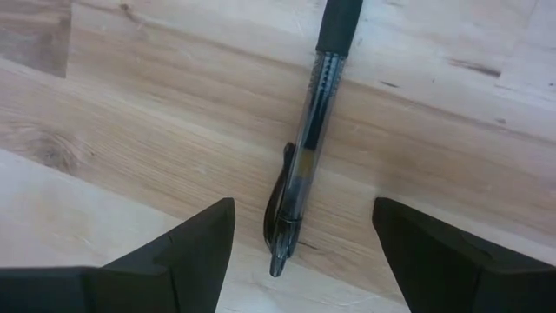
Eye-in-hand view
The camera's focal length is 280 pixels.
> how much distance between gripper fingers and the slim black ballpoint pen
Approximately 13 mm.
